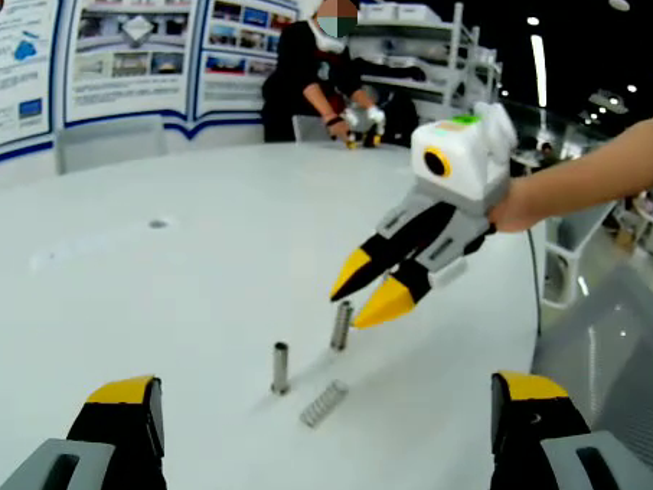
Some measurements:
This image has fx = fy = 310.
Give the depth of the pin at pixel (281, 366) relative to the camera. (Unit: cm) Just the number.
23.0

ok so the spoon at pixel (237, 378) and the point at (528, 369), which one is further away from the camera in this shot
spoon not found

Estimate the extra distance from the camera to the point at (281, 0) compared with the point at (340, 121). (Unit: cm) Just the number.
67.5

